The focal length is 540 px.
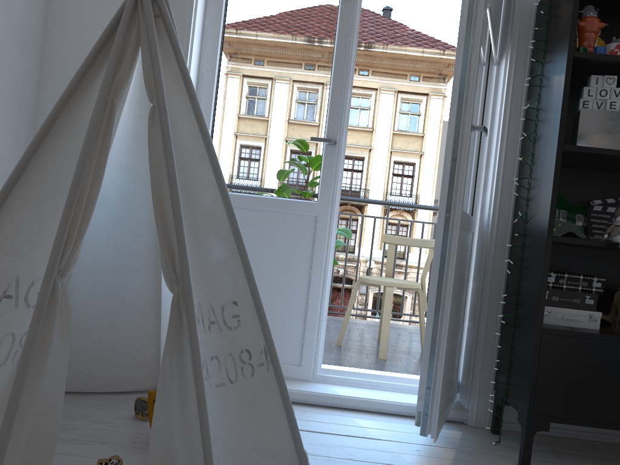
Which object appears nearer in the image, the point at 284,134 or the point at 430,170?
the point at 284,134

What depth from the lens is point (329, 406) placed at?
7.14 ft

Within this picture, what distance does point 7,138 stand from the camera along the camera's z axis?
2.04 metres

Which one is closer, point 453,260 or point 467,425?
point 453,260

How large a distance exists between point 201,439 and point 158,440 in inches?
5.8

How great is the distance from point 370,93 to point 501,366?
23.6m

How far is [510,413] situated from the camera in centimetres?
214

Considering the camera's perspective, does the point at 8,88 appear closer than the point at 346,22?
Yes

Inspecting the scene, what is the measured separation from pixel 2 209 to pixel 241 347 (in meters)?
0.70

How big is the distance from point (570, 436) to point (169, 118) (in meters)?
1.91

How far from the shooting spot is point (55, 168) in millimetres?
1396

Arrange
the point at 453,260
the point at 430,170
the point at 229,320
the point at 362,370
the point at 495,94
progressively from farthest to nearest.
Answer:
1. the point at 430,170
2. the point at 362,370
3. the point at 495,94
4. the point at 453,260
5. the point at 229,320

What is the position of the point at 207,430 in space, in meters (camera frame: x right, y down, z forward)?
(-0.22, 0.42, 1.17)

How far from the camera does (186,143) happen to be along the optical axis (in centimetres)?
151

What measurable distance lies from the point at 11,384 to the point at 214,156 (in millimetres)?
750

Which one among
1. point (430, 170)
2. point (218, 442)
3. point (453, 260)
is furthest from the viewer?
point (430, 170)

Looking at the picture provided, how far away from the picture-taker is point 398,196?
24.5 meters

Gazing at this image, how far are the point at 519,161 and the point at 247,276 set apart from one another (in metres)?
1.22

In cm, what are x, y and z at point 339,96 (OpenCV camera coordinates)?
(13, -60, 229)

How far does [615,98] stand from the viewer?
5.91 feet

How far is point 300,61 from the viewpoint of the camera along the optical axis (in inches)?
91.1

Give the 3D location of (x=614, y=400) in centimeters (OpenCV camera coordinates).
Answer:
(100, 53, 175)

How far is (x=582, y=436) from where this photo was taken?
2.12m
